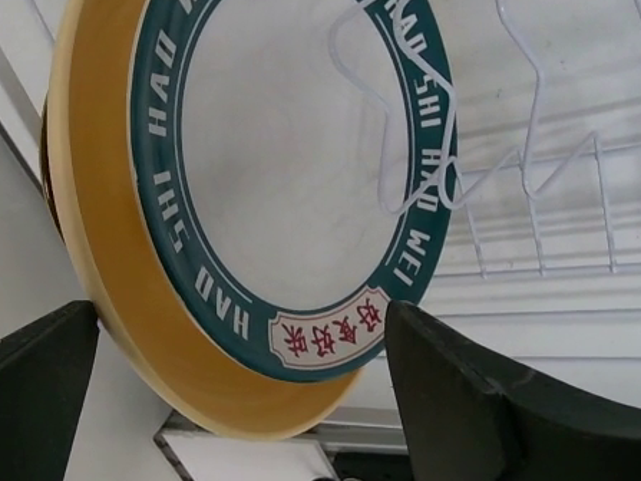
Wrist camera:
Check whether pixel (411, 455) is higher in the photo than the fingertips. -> no
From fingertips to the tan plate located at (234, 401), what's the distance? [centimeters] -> 4.7
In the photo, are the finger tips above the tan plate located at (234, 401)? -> yes
